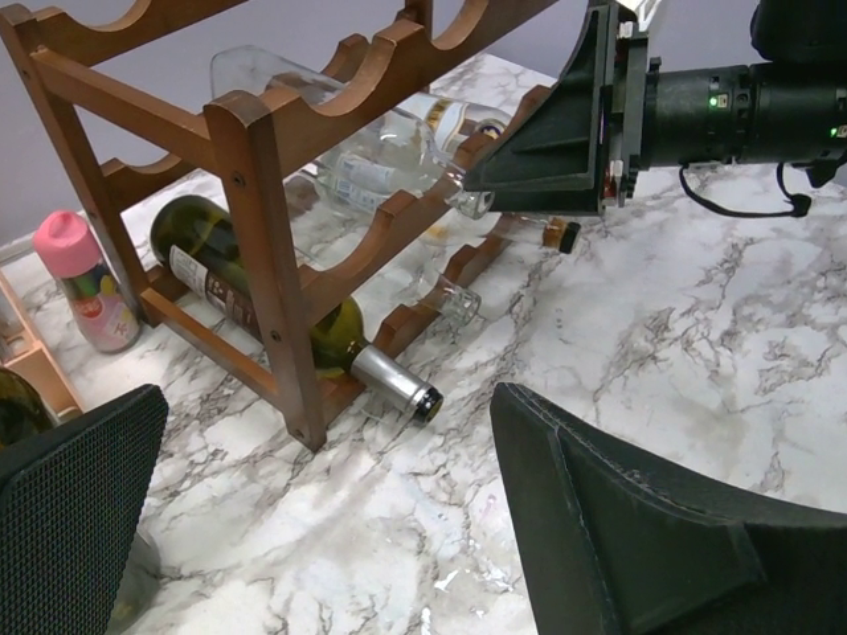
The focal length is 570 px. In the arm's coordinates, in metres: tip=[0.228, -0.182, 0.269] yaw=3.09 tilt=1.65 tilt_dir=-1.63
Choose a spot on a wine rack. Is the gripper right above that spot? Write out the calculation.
Wine rack: at (257, 135)
Spot straight below the gripper: below the image
Gap right in the image ≈ -0.033 m
Gap up in the image ≈ 0.136 m
Image right, in the arm's axes = (cos(yaw), sin(yaw)) = (cos(3.09), sin(3.09)) = (-0.999, 0.052)
Image up, in the arm's axes = (-sin(yaw), cos(yaw)) = (-0.052, -0.999)
Move = gap right × image right + gap up × image up = -0.033 × (-0.999, 0.052) + 0.136 × (-0.052, -0.999) = (0.026, -0.138) m
Target = tip + move = (0.228, -0.182) + (0.026, -0.138) = (0.254, -0.320) m
Distance to move = √(0.026² + (-0.138)²) = 0.140 m
Lined up (within 0.02 m)? 0.140 ≥ 0.02, so no
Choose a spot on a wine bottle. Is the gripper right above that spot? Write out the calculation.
Wine bottle: at (195, 245)
Spot straight below the gripper: below the image
Gap right in the image ≈ -0.137 m
Gap up in the image ≈ 0.302 m
Image right, in the arm's axes = (cos(yaw), sin(yaw)) = (cos(3.09), sin(3.09)) = (-0.999, 0.052)
Image up, in the arm's axes = (-sin(yaw), cos(yaw)) = (-0.052, -0.999)
Move = gap right × image right + gap up × image up = -0.137 × (-0.999, 0.052) + 0.302 × (-0.052, -0.999) = (0.121, -0.309) m
Target = tip + move = (0.228, -0.182) + (0.121, -0.309) = (0.349, -0.491) m
Distance to move = √(0.121² + (-0.309)²) = 0.332 m
Lined up (within 0.02 m)? 0.332 ≥ 0.02, so no
